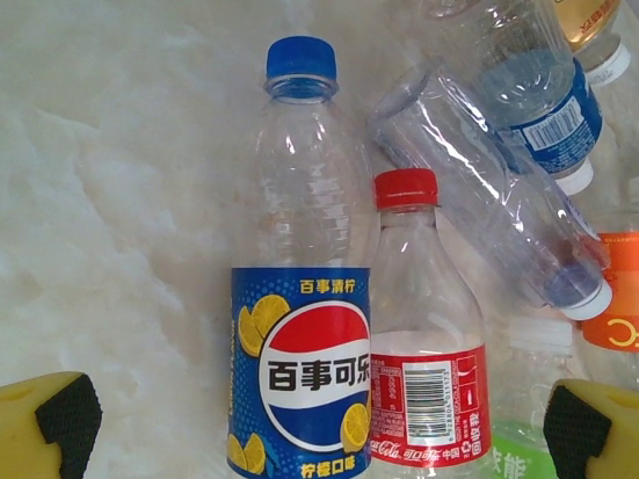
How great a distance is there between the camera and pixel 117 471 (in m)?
0.183

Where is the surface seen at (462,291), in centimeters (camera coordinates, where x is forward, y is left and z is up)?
(21.0, -6.5, -2.4)

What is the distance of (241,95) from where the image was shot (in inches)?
8.56

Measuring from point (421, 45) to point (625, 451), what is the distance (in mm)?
252

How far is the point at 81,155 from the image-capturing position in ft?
0.603

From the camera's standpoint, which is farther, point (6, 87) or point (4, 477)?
point (6, 87)

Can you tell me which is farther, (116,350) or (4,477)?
(116,350)

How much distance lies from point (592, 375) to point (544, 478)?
0.135 m

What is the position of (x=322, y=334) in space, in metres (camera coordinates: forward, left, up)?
(0.165, -0.001, -0.034)

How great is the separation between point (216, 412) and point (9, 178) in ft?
0.419

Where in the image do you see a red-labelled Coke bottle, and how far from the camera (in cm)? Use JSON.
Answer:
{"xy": [428, 397], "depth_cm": 18.6}

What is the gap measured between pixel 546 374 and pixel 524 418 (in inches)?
1.31

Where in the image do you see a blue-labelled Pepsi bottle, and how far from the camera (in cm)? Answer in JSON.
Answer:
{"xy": [298, 374], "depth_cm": 16.2}

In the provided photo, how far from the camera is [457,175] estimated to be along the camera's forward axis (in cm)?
23.8

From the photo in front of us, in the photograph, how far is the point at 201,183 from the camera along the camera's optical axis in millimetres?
206

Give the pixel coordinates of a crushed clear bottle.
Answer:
(483, 198)

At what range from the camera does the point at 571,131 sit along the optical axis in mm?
245

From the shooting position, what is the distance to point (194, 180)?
20.5 cm

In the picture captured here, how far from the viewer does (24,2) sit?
177 millimetres
